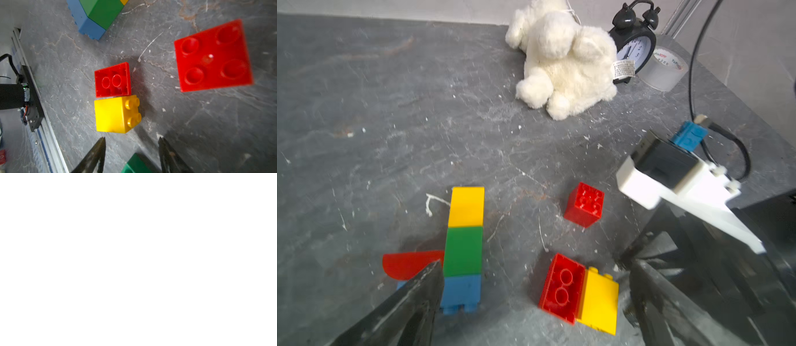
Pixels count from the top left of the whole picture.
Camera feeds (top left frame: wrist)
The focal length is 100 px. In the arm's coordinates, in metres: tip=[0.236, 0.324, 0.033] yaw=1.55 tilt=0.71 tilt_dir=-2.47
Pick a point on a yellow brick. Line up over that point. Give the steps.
Yellow brick: pixel (114, 115)
Spot straight below the gripper: (142, 134)
Gap right in the image ~ -0.017 m
Gap up in the image ~ 0.025 m
Image right, in the arm's axes = (cos(yaw), sin(yaw)) = (cos(1.55), sin(1.55)) = (0.021, 1.000)
Image up, in the arm's axes = (-sin(yaw), cos(yaw)) = (-1.000, 0.021)
Move = gap right * image right + gap up * image up = -0.017 * (0.021, 1.000) + 0.025 * (-1.000, 0.021) = (-0.025, -0.016) m
Goal = tip + move = (0.236, 0.324) + (-0.025, -0.016) = (0.211, 0.308) m
Length of the move = sqrt((-0.025)**2 + (-0.016)**2) = 0.030 m
Lined up before the move (within 0.02 m)? 0.030 >= 0.02, so no
